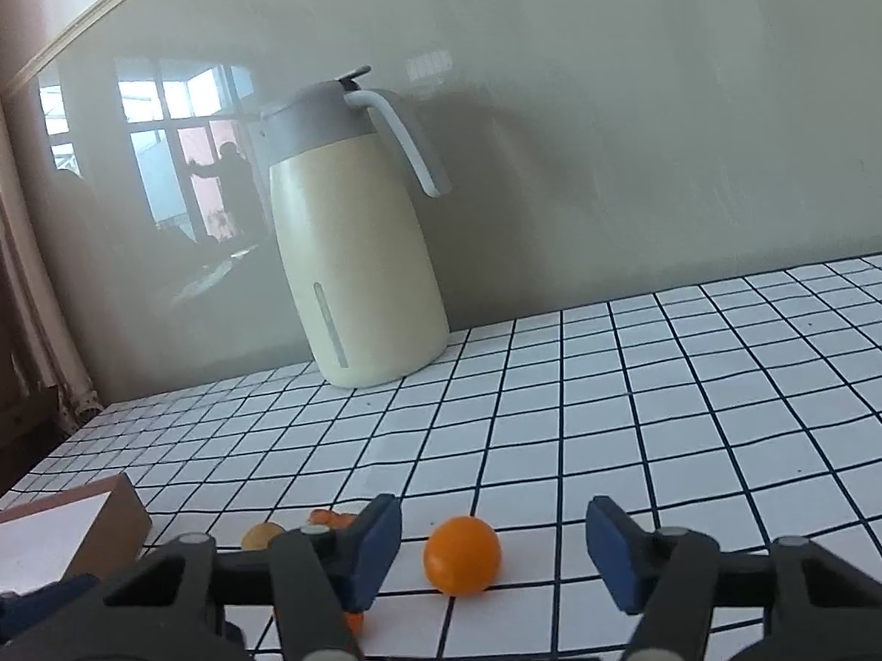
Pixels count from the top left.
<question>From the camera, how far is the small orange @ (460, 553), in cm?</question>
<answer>Around 22.7 centimeters.</answer>
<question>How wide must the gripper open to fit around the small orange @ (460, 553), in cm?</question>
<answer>roughly 3.4 centimeters</answer>
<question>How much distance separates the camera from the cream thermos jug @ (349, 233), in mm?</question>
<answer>Depth: 443 millimeters.</answer>
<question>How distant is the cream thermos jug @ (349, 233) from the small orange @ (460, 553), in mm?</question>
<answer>roughly 311 millimeters</answer>
